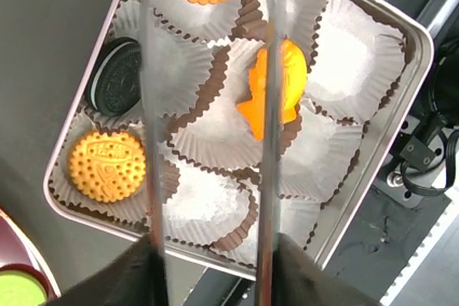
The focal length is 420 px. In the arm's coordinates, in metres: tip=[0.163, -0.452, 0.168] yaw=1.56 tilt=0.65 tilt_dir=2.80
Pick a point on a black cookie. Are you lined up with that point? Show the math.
Black cookie: at (111, 92)
Spot straight below the gripper: (168, 171)
Error right in the image ≈ -0.032 m
Error up in the image ≈ 0.050 m
Image right, in the arm's axes = (cos(yaw), sin(yaw)) = (cos(1.56), sin(1.56)) = (0.011, 1.000)
Image up, in the arm's axes = (-sin(yaw), cos(yaw)) = (-1.000, 0.011)
Move = error right × image right + error up × image up = -0.032 × (0.011, 1.000) + 0.050 × (-1.000, 0.011) = (-0.050, -0.031) m
Goal = tip + move = (0.163, -0.452) + (-0.050, -0.031) = (0.113, -0.483) m
Length of the move = √((-0.050)² + (-0.031)²) = 0.059 m
Lined up (within 0.02 m)? 0.059 ≥ 0.02, so no
